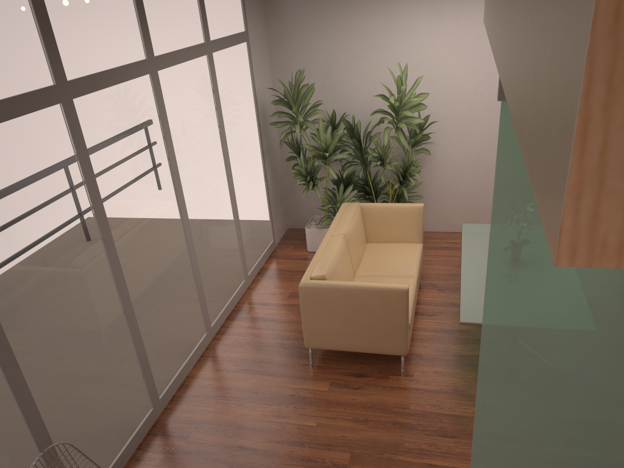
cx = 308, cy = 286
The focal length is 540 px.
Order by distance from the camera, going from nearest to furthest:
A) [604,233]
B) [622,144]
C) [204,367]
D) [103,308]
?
[622,144], [604,233], [103,308], [204,367]

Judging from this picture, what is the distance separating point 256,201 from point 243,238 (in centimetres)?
55

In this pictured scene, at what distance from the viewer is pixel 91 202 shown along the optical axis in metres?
3.32

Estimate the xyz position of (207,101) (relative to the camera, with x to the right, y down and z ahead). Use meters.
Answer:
(-0.89, -1.64, 4.78)

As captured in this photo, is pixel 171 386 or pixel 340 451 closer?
pixel 340 451

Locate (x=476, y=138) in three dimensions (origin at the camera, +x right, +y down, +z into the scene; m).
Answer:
(1.91, -1.68, 6.12)

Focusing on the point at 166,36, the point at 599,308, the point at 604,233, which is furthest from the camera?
the point at 166,36

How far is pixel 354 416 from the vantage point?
4.04 metres

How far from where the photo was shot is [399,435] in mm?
3837

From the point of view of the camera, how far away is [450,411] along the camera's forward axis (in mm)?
4005

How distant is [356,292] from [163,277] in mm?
1507

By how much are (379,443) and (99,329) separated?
80.8 inches

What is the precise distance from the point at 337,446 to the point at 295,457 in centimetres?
30

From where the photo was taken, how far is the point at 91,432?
3.43 m

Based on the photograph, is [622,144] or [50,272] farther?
[50,272]

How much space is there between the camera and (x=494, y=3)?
1.69 m

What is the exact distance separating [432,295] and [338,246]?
4.35 feet

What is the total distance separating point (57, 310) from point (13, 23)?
1504mm

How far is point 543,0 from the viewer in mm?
620

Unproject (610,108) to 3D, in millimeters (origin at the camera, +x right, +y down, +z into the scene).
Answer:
(225, -132, 400)

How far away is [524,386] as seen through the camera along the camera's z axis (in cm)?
177

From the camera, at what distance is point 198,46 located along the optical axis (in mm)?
4548

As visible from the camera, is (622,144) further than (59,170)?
No
